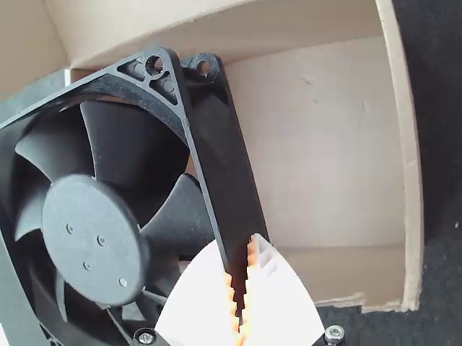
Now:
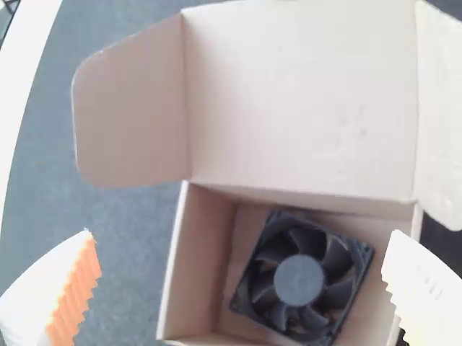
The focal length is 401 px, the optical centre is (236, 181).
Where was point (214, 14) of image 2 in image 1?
out of view
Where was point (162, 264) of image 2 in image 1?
hidden
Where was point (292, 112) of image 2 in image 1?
out of view
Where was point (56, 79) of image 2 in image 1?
out of view
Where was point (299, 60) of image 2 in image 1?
out of view
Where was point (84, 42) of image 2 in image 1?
out of view
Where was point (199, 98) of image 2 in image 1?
out of view
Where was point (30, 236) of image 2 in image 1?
out of view
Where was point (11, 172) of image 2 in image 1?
out of view
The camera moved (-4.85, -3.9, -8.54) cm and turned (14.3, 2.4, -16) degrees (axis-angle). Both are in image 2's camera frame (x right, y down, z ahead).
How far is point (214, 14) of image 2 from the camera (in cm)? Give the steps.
Match in image 1: out of view, so can't triangulate
Depth by eye ≈ 24.5 cm
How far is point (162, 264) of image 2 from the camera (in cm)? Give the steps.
Match in image 1: hidden, so can't triangulate
Depth by eye ≈ 38.8 cm
